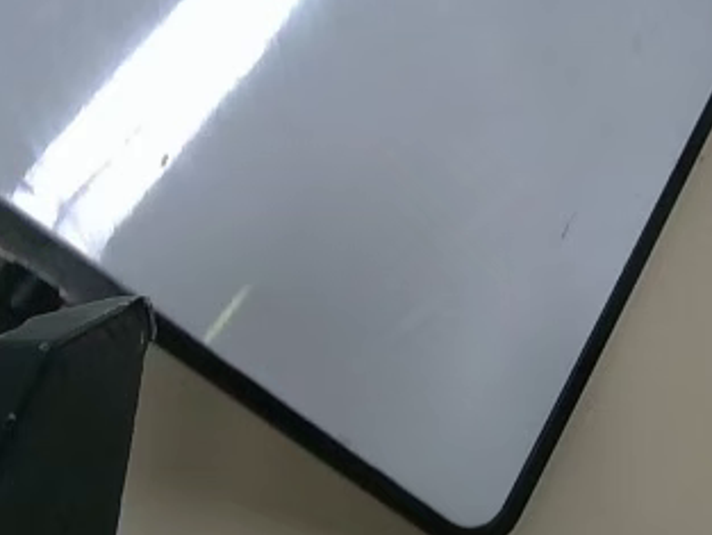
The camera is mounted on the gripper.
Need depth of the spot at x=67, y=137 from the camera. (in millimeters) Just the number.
150

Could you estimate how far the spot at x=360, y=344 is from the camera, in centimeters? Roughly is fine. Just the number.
16

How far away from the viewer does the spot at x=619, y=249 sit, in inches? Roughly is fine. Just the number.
7

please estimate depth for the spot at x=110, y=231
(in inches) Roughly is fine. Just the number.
6

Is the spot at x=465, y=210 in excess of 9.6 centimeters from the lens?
Yes

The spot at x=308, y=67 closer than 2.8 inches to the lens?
No

